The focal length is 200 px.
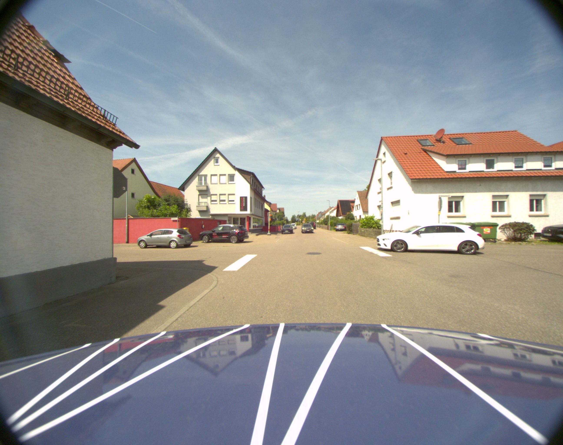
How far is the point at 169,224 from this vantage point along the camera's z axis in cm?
1826

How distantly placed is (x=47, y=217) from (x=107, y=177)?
65.3 inches

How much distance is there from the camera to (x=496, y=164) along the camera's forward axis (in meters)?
14.0

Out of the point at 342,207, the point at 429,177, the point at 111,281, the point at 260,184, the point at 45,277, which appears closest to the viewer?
the point at 45,277

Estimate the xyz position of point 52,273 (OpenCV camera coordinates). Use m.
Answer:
(-4.51, 0.95, 3.88)

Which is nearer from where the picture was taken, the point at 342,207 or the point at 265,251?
the point at 265,251

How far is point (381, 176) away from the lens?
19600mm

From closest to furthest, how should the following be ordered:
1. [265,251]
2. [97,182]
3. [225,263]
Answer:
[97,182]
[225,263]
[265,251]

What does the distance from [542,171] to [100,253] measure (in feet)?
80.9

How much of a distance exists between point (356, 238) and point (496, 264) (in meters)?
11.0

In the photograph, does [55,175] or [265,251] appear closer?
[55,175]

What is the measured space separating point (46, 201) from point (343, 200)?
68721 millimetres

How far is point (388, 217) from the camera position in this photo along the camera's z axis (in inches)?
710

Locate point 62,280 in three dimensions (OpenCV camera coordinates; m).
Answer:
(-4.44, 1.13, 3.98)

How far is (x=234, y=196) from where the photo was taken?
90.5ft

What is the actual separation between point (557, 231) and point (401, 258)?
11001mm

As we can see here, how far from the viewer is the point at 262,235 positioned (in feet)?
92.6

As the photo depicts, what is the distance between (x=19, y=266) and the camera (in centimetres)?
341

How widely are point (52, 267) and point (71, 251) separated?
433mm

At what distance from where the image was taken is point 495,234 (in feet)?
41.0

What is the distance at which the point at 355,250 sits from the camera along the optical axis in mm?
11432

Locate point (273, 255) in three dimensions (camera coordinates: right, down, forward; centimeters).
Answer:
(-50, 162, 1055)

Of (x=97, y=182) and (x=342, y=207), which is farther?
(x=342, y=207)
